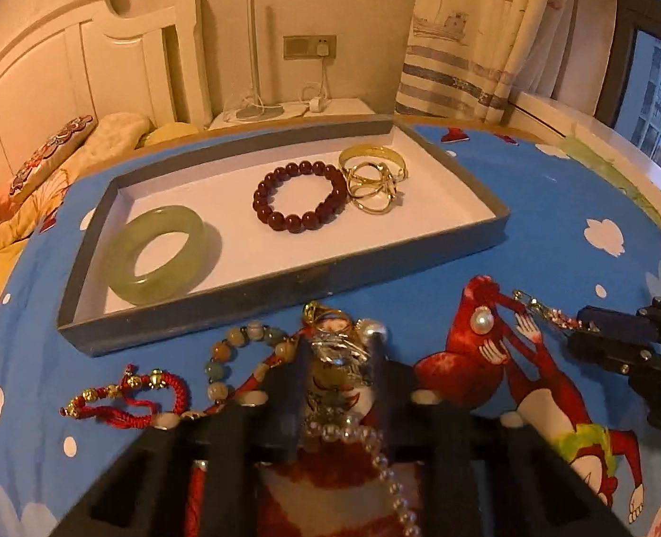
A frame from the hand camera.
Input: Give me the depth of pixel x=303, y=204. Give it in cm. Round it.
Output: It's roughly 22 cm from the lens.
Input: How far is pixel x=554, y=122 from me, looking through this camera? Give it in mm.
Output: Its depth is about 380 mm.
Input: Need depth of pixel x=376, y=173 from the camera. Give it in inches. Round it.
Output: Estimated at 10 in.
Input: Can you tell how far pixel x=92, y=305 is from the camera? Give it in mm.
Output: Looks like 143 mm.
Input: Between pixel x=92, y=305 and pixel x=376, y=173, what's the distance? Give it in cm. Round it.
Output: It comes to 25 cm.
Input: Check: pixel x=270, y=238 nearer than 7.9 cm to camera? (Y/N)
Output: N.
